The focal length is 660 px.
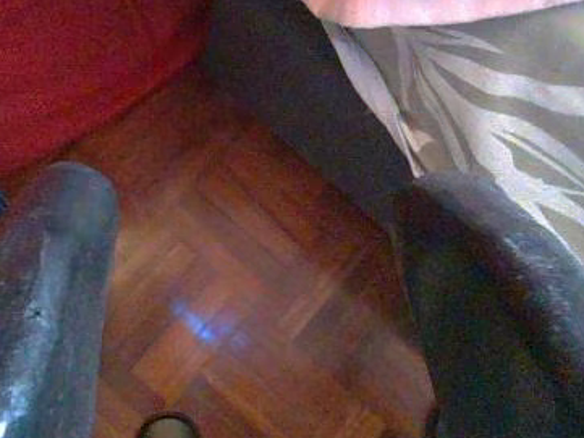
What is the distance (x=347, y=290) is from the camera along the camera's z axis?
68.0 centimetres

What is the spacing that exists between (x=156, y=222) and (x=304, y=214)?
0.15 metres

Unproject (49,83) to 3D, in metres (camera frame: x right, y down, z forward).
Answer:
(-0.185, -0.103, 0.469)

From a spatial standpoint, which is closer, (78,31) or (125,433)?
(78,31)

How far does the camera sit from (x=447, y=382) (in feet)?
0.30

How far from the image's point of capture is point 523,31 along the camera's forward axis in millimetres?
315

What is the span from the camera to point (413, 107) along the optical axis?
0.42 meters

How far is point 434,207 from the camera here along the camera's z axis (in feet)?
0.30

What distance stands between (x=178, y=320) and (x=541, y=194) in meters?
0.37

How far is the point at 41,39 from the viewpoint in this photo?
42.7cm

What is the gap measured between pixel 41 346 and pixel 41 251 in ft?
0.04

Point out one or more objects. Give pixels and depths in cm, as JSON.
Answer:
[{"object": "dark wooden parquet floor", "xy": [222, 327], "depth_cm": 64.7}]

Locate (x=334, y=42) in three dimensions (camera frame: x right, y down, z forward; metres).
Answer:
(0.027, -0.117, 0.429)

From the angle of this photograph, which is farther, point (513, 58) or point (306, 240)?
point (306, 240)

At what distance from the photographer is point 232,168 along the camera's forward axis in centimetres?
66.4

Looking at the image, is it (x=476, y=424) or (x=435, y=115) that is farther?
(x=435, y=115)

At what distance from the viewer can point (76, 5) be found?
427 millimetres

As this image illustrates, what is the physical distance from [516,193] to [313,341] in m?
0.31
